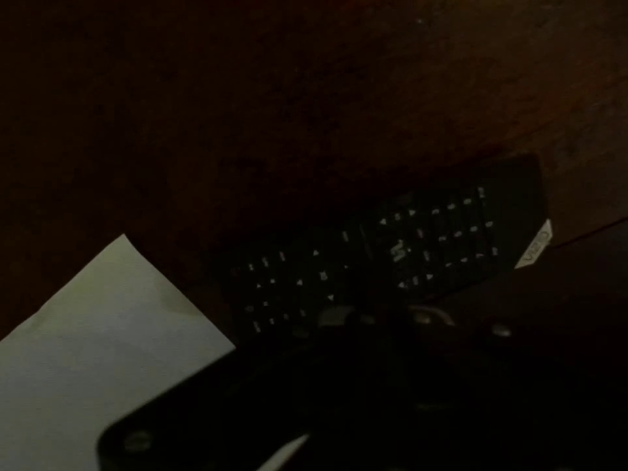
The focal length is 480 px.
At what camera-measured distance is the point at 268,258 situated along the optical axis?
23.2 cm

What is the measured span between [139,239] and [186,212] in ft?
0.100

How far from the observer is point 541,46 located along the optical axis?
0.236 metres

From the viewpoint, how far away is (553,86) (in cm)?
24.2

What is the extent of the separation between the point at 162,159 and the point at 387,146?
115 millimetres

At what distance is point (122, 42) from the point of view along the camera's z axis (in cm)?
22.4

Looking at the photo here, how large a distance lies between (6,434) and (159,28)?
26.3cm

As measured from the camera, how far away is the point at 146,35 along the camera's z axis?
0.224 meters

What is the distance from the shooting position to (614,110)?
0.248 metres

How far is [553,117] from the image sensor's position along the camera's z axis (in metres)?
0.247

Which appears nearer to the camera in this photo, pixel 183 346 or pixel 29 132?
pixel 29 132

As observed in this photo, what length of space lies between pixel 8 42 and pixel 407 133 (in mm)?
199

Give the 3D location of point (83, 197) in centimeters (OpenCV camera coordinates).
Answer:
(-12.2, -2.0, 24.7)

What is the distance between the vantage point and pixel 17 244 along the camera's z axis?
0.253 metres

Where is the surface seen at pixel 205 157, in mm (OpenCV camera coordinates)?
(-56, -40, 244)

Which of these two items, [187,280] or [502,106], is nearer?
[502,106]

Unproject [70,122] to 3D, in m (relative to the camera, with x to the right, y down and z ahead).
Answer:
(-0.122, -0.057, 0.235)

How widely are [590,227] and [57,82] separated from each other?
0.935 ft

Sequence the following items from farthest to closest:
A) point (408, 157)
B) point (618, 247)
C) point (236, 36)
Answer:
point (618, 247) → point (408, 157) → point (236, 36)

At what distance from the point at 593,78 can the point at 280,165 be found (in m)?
0.158

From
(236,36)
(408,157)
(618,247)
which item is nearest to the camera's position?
(236,36)

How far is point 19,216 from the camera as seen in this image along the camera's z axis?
24.9 cm
